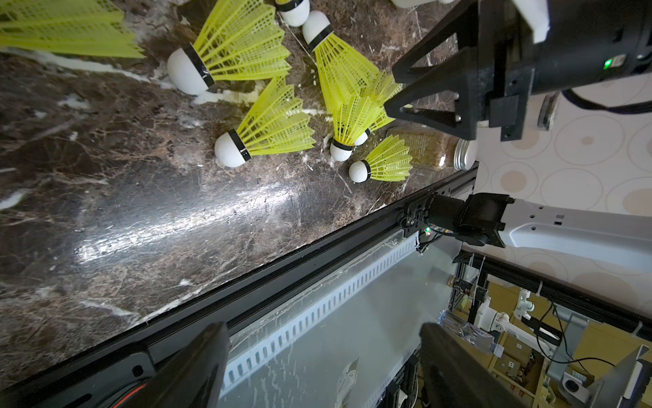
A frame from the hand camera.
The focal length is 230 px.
**Question:** State whether the shuttlecock at (238, 50) appears left or right of the gripper. Reply in plain English.
**Answer:** Hmm, left.

**Question:** Need to know: does aligning with the spice jar require a leftward move of the jaws? Answer yes or no.
**Answer:** No.

**Question:** how far ahead along the gripper direction is the silver lid
Measure in millimeters. Reply in plain English.
**Answer:** Around 215 mm forward.

**Question:** I need the approach-axis distance from the fingertips to the shuttlecock at (238, 50). Measure in millimeters. Reply in plain English.
**Answer:** That'd be 117 mm.

**Question:** Forward distance along the gripper's axis, fingertips to the spice jar, in millimeters? Reply in plain English.
**Answer:** Looks like 233 mm.

**Question:** State the lateral offset of the silver lid with respect to the gripper tips. Measure in millimeters. Reply in plain English.
**Answer:** Roughly 177 mm to the right.

